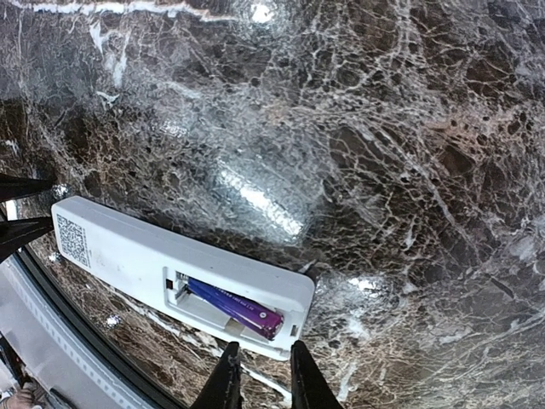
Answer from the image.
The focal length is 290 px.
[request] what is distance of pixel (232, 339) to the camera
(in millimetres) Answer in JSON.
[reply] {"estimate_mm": 115}
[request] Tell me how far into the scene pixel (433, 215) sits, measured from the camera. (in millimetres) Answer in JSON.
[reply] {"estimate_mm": 93}
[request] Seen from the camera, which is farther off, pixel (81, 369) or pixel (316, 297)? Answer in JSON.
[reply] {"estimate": "pixel (81, 369)"}
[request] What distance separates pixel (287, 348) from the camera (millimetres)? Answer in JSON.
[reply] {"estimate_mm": 111}
